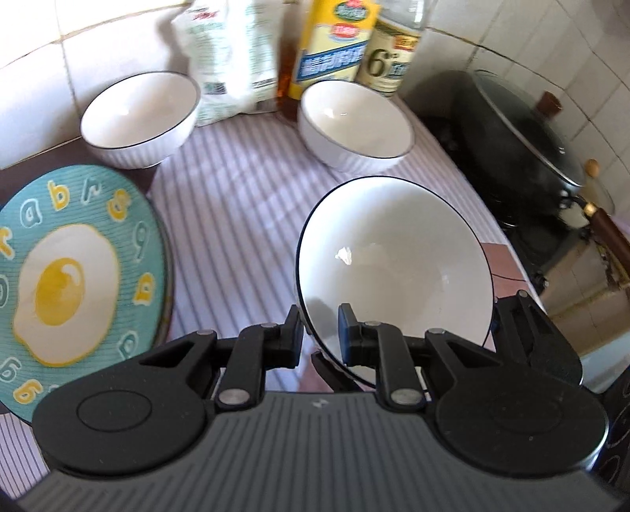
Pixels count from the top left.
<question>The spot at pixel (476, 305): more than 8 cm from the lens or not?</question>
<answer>yep</answer>
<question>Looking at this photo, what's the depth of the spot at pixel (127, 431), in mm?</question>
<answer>Looks like 42 mm.</answer>
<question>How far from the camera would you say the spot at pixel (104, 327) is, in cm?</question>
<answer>About 15.8 cm.</answer>
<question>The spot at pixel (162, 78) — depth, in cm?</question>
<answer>About 23.9 cm.</answer>
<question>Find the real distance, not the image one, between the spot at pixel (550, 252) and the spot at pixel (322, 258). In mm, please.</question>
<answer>The distance is about 554 mm.</answer>
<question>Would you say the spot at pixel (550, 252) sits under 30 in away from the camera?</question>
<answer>yep</answer>
